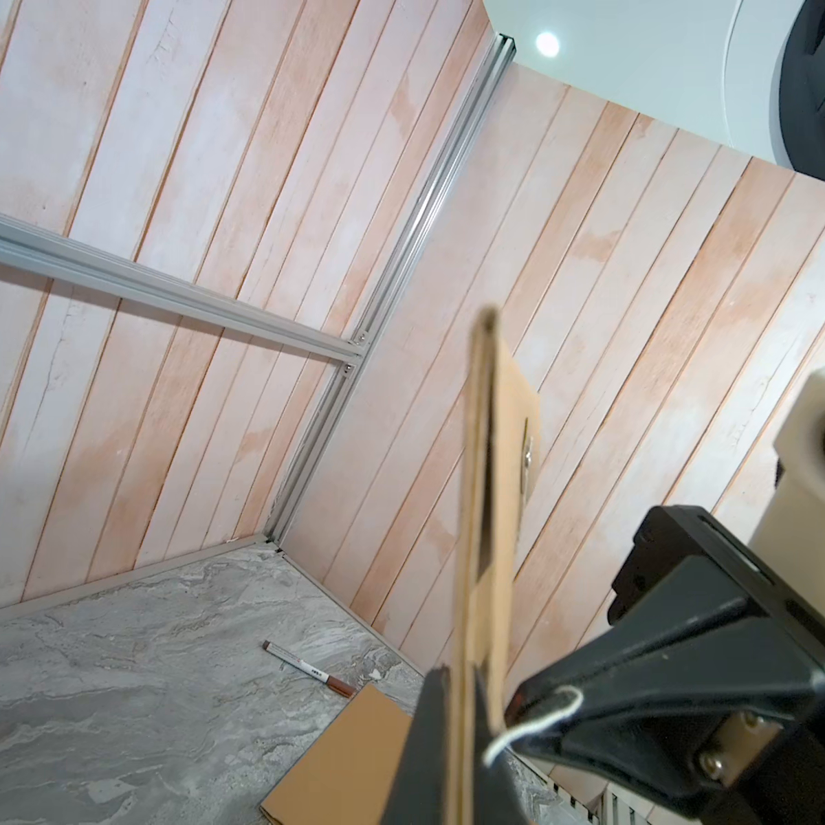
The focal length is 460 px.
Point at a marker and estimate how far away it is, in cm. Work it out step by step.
Pixel: (273, 648)
Edge pixels: (262, 644), (353, 694)
Apparent size = sqrt((353 - 262)^2 + (694 - 644)^2) = 104 px
Physical size: about 14.0 cm
Depth = focal length * physical size / apparent size = 460 * 14.0 / 104 = 61.9 cm
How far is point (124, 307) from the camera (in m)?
0.50
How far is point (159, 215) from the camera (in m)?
0.49
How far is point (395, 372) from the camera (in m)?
0.86
